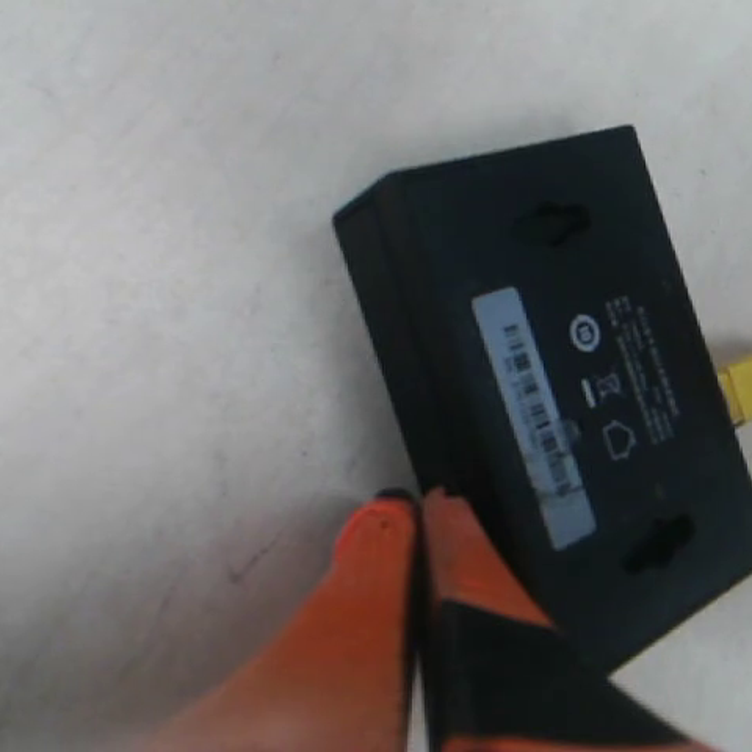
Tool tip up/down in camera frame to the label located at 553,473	Up.
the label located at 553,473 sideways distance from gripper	Right by 18mm.
